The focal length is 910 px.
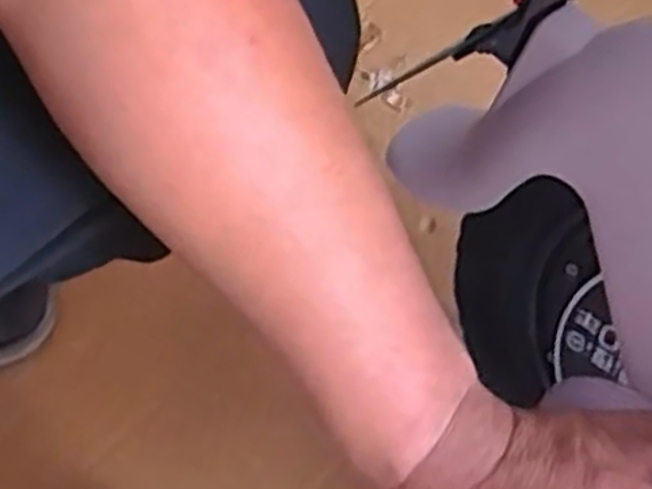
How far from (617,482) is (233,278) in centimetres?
14.9

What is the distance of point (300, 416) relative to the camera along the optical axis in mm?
681

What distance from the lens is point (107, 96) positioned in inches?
11.68

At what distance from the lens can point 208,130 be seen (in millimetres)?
298

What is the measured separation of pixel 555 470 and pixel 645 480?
33 millimetres

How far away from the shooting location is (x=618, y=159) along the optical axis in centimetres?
42.0

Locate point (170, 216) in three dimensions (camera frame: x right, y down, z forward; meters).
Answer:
(-0.054, -0.011, 0.316)

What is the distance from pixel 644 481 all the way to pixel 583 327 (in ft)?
0.567

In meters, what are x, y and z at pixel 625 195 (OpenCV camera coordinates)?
(0.137, -0.024, 0.422)

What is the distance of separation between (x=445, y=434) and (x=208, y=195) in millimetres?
119

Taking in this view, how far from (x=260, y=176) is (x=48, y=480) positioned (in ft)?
1.313

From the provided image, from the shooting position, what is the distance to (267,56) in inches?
11.91

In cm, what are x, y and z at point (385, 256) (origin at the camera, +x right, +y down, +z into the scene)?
(2.1, 0.3, 32.7)

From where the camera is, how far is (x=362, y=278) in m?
0.323

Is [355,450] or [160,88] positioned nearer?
[160,88]

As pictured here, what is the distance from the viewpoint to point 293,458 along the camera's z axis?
0.660 metres

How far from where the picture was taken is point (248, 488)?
0.642 metres

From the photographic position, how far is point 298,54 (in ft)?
1.031

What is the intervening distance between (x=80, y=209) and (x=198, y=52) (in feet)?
0.384
